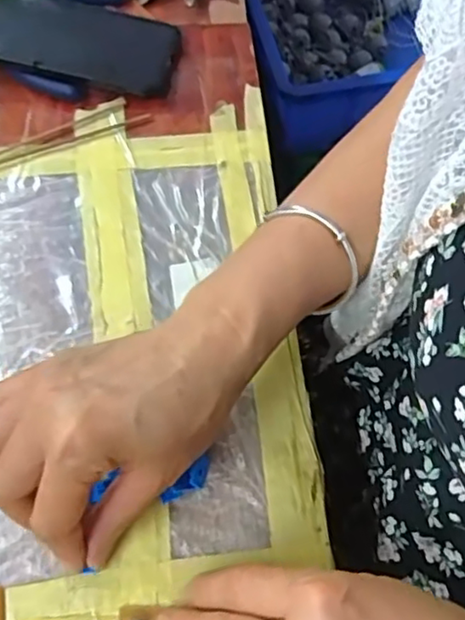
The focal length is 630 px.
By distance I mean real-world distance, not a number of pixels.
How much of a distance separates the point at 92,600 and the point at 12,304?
172 millimetres

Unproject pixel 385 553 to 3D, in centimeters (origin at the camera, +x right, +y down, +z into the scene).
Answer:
(7.9, 12.5, 32.3)

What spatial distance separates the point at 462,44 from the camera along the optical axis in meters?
0.241

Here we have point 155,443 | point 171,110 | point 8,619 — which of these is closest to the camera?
point 155,443

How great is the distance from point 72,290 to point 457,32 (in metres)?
0.250

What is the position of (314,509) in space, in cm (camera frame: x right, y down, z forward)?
(4.1, 10.0, 31.6)

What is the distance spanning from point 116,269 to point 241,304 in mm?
124

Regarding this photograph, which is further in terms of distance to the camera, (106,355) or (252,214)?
(252,214)

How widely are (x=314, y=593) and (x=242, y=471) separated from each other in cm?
10.1

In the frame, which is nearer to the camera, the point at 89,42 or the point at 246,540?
the point at 246,540

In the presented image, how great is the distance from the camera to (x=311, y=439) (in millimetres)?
335

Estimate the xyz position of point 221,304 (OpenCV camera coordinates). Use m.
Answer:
(-0.005, -0.003, 0.293)

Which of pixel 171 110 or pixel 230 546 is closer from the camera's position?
pixel 230 546

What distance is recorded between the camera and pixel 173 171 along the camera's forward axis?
0.426 meters

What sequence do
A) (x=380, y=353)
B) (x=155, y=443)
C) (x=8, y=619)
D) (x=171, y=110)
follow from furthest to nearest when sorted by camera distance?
1. (x=171, y=110)
2. (x=380, y=353)
3. (x=8, y=619)
4. (x=155, y=443)

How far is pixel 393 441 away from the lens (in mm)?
341

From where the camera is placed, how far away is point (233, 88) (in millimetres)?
472

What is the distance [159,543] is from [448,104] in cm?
24.1

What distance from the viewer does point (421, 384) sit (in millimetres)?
240

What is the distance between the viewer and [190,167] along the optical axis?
430mm

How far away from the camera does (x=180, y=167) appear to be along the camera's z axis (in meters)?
0.430

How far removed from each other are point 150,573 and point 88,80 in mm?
335

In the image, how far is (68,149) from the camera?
0.442 m
